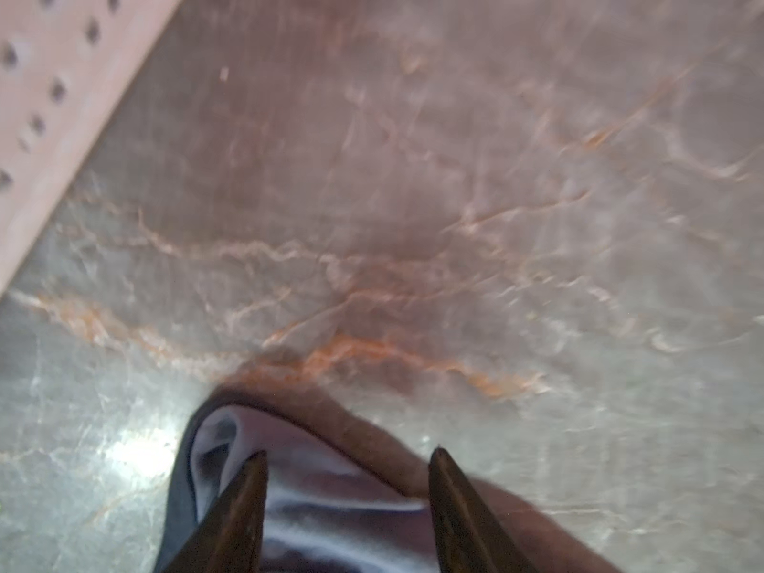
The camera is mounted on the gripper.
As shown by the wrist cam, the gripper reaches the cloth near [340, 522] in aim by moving down.
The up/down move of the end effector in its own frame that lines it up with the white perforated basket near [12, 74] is 10 cm up.
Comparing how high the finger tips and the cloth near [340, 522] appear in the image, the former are higher.
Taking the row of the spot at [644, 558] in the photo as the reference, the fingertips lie above it.
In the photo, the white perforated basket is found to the left of the gripper.
